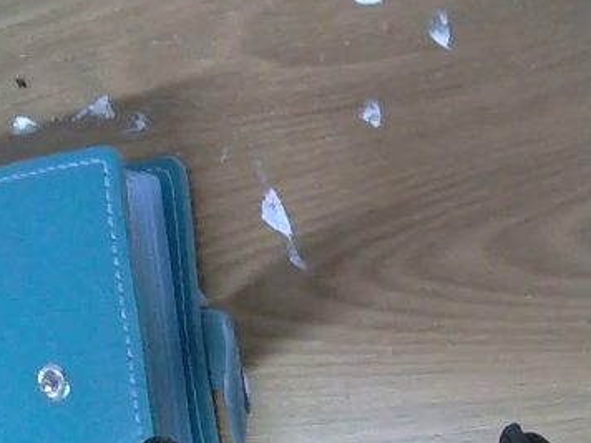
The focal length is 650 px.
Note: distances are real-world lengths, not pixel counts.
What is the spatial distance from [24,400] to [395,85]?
0.393 ft

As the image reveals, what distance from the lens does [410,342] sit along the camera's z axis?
0.539 ft

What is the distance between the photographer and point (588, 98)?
155mm

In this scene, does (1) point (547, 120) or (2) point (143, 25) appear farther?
(2) point (143, 25)

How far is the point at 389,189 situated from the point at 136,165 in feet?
0.232

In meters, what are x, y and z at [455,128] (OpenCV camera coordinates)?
(0.041, -0.023, 0.163)

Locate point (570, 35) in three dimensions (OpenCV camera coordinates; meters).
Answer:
(0.068, -0.046, 0.157)

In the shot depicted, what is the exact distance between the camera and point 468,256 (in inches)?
6.35

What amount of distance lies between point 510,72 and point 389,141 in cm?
3.5

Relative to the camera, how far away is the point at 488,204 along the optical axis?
0.526 feet

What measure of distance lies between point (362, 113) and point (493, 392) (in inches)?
3.10

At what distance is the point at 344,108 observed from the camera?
171 millimetres

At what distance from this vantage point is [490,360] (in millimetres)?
159

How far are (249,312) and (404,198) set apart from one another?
5.1 centimetres

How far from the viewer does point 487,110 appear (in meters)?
0.161

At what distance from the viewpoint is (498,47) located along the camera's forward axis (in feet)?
0.528

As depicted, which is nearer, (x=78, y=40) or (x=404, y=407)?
(x=404, y=407)

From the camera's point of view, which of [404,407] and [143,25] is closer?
[404,407]

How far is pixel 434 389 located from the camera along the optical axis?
16.2 cm

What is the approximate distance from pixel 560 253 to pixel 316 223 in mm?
62

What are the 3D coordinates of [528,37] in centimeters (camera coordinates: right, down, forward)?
(5.8, -4.6, 15.9)
